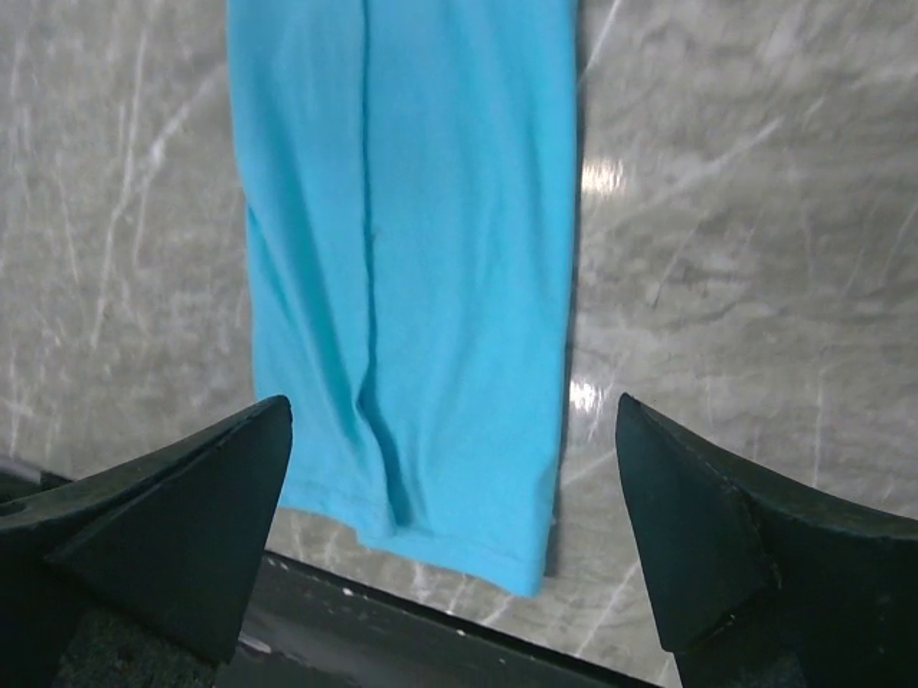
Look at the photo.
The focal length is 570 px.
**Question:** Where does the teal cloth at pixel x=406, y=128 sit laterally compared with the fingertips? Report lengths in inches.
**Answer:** 1.2 in to the left or so.

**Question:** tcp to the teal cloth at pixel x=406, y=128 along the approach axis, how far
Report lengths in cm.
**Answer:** Roughly 18.8 cm.

